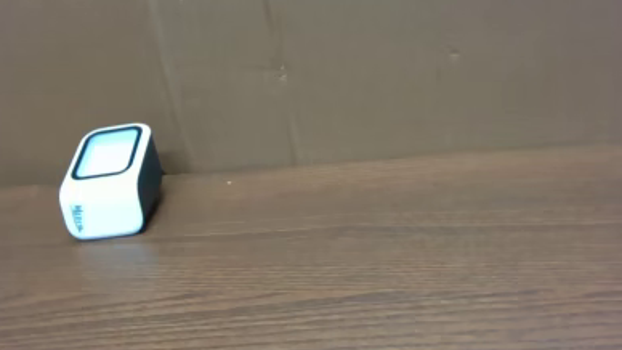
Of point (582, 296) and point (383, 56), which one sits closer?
point (582, 296)

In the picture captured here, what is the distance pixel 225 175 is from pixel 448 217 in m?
0.299

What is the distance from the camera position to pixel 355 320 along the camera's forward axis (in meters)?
0.382

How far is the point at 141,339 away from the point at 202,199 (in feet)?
0.785

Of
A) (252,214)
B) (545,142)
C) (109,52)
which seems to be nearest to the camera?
(252,214)

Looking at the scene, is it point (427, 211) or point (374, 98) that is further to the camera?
point (374, 98)

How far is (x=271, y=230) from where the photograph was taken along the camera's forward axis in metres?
0.522

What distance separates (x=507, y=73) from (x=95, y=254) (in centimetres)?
48.2

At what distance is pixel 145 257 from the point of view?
1.666 ft

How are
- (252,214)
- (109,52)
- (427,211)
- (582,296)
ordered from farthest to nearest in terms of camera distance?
(109,52) → (252,214) → (427,211) → (582,296)

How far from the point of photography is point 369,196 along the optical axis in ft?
1.828

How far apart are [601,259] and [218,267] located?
1.032 feet

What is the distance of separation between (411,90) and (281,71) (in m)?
0.153

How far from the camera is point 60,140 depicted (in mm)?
724

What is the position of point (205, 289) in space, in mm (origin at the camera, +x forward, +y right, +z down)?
(443, -91, 99)

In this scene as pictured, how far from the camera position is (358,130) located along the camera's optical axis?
638mm

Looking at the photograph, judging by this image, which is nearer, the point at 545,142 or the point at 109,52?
the point at 545,142

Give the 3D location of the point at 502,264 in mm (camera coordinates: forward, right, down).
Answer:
(418, 151, 71)

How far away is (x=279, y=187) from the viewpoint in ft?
2.011

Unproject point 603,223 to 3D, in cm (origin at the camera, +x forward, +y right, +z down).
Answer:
(44.8, 24.5, 4.1)

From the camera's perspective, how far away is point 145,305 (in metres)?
0.436

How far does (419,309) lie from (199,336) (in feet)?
0.544

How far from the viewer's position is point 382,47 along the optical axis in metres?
0.590
